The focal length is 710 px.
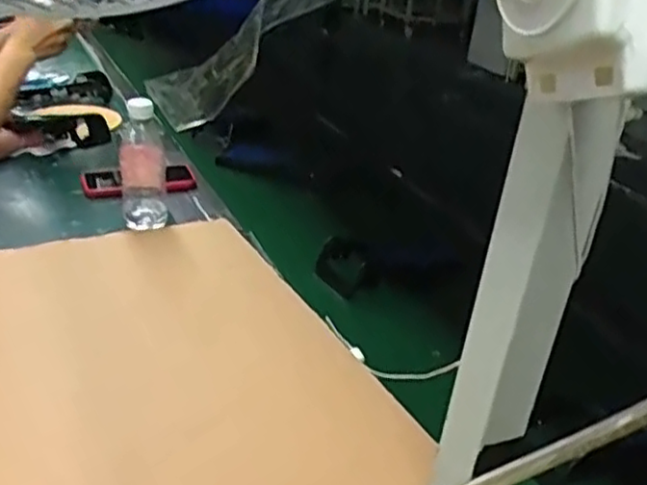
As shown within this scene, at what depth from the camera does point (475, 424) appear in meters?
0.476

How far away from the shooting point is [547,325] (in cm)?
44.7

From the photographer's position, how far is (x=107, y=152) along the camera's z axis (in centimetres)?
103.7

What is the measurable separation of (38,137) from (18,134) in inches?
1.00

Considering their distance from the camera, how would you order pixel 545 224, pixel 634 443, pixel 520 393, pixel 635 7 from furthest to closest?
pixel 634 443
pixel 520 393
pixel 545 224
pixel 635 7

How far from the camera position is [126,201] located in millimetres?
904

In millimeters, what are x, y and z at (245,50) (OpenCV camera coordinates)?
(-38, -93, 345)

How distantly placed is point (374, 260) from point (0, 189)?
513 mm

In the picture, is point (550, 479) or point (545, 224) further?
point (550, 479)

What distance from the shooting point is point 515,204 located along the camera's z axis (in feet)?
1.411

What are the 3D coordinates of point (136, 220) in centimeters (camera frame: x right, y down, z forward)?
(-23.9, -2.7, 90.3)

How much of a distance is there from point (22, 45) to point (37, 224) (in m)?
0.227

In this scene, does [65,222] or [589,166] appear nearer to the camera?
[589,166]

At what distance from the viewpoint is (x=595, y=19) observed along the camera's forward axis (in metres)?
0.313

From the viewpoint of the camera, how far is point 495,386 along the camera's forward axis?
459 mm

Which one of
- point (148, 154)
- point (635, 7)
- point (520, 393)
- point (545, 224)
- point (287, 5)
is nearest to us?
point (635, 7)

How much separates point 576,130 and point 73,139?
2.678ft

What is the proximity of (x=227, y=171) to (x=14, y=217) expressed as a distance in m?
0.379

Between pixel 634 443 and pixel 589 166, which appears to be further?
pixel 634 443

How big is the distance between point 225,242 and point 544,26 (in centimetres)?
54.5

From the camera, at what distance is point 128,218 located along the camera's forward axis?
2.945 feet

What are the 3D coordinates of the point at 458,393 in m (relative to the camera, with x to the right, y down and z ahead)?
(0.094, 0.105, 0.489)

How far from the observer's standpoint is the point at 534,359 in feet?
1.496
